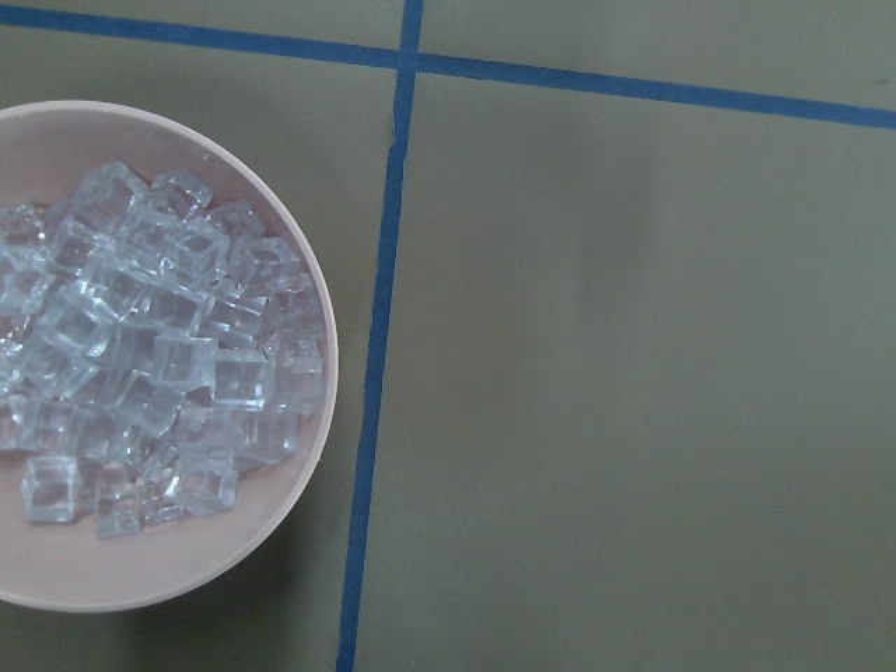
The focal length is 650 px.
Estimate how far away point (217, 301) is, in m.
0.297
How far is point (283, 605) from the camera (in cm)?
36.2
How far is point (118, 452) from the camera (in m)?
0.306
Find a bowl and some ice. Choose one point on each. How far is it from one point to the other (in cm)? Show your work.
Bowl: at (58, 567), depth ≈ 28.4 cm
Ice: at (51, 482), depth ≈ 30.6 cm
Offset across the image ≈ 3.7 cm
Depth offset = 30.6 - 28.4 = 2.2 cm
Straight-line distance = √(offset across the image² + depth offset²) = √(3.7² + 2.2²) = 4.3 cm
